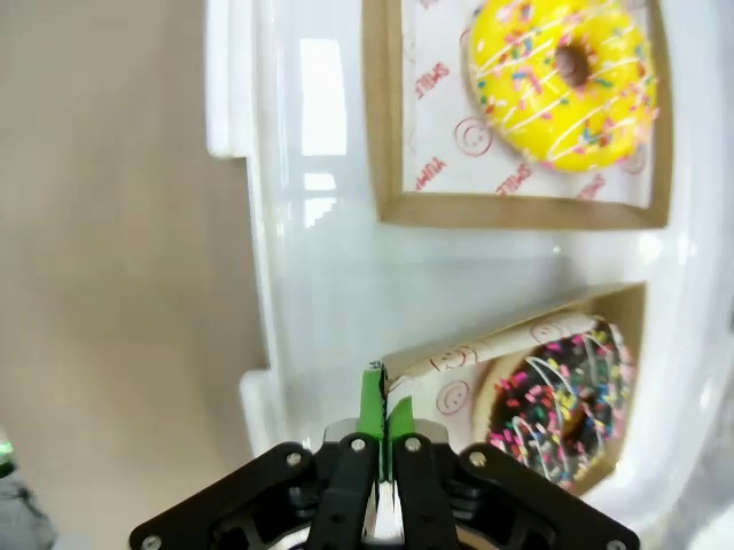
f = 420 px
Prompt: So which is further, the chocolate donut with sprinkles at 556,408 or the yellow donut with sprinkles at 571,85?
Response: chocolate donut with sprinkles

